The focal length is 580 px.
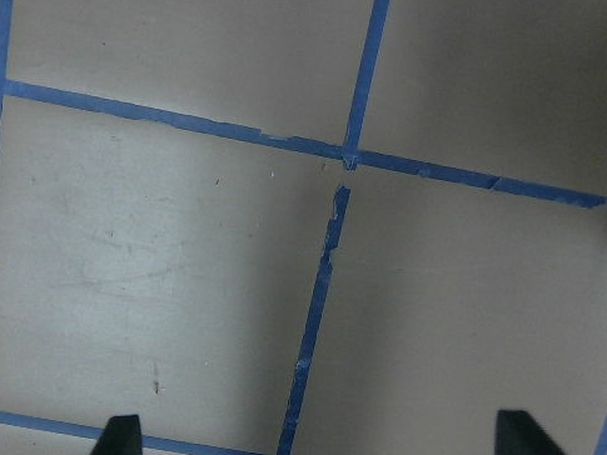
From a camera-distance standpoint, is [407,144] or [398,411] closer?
[407,144]

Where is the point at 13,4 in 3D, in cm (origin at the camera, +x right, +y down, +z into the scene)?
(-18.5, -14.2, 35.7)

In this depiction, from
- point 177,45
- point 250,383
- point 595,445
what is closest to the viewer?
point 177,45

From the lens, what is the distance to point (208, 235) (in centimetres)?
39.8

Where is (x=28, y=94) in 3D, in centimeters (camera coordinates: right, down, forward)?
(-18.0, -8.7, 36.9)

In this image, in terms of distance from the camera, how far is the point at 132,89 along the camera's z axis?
37.4 centimetres

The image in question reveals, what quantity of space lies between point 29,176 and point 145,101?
94mm

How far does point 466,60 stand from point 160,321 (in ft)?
0.901

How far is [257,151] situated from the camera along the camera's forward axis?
1.277ft

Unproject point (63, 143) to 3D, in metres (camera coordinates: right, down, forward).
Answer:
(-0.160, -0.056, 0.377)

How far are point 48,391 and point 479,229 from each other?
0.330 meters

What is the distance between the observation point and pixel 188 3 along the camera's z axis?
36.6 cm

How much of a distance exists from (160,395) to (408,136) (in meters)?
0.255

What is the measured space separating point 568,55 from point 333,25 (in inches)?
6.22

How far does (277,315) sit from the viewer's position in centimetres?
41.4

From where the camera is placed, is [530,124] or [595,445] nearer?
[530,124]

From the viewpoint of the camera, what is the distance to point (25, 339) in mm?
402

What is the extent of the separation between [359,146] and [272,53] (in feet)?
0.280

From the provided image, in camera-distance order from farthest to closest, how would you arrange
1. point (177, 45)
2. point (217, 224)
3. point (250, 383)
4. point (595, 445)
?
point (595, 445), point (250, 383), point (217, 224), point (177, 45)

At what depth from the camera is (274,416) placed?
0.431 m

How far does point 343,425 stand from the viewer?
17.19 inches

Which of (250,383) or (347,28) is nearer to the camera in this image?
(347,28)

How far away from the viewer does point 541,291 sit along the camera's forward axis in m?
0.427
